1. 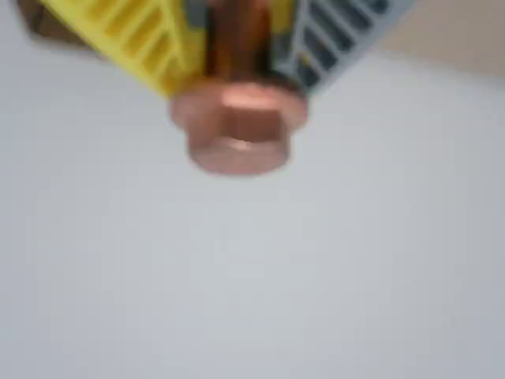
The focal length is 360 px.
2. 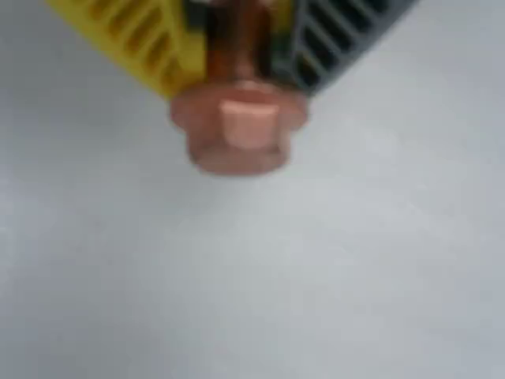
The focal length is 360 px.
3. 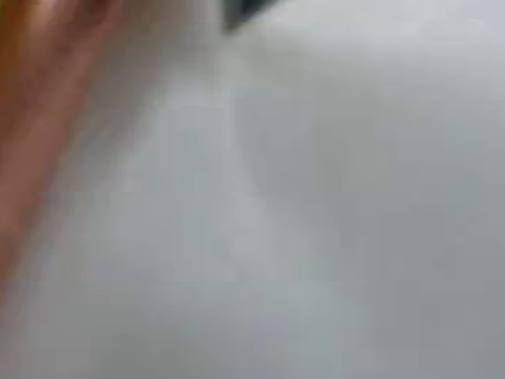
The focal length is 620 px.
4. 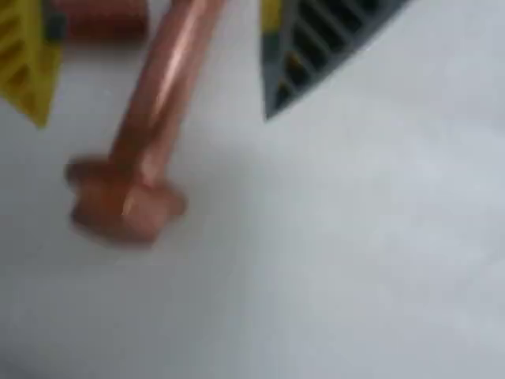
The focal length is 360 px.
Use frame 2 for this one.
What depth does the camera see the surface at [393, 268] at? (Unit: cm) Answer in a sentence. The camera is separated from the surface at [393, 268] by 16.0 cm.
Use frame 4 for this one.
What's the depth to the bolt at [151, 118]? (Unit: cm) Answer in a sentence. The bolt at [151, 118] sits 10.3 cm from the camera.
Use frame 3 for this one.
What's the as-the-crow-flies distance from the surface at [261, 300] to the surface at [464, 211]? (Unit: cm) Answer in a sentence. The distance separating the surface at [261, 300] and the surface at [464, 211] is roughly 5.2 cm.
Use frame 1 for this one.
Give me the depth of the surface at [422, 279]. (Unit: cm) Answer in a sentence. From the lens, the surface at [422, 279] is about 43.2 cm away.
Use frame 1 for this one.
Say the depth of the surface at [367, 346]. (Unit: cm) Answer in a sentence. The depth of the surface at [367, 346] is 43.7 cm.
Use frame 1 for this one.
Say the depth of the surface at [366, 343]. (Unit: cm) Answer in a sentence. The depth of the surface at [366, 343] is 43.7 cm.
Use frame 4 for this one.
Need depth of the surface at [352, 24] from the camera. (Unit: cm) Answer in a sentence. The range from the camera to the surface at [352, 24] is 6.8 cm.
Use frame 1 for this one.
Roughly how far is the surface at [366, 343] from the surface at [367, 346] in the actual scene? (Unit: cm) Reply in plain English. Straight-line distance, the surface at [366, 343] to the surface at [367, 346]: 0.3 cm.
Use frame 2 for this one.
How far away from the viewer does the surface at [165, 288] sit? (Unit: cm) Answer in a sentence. The distance between the lens and the surface at [165, 288] is 15.6 cm.
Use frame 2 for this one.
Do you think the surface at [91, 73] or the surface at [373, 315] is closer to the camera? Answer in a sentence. For the surface at [91, 73] versus the surface at [373, 315], closer to the camera is the surface at [373, 315].
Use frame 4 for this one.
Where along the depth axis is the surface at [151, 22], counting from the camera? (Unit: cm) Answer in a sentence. The z-distance from the camera to the surface at [151, 22] is 11.6 cm.
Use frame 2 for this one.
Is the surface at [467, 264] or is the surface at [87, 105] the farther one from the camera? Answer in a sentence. Seen from the camera, of the surface at [467, 264] and the surface at [87, 105] the further one is the surface at [87, 105].
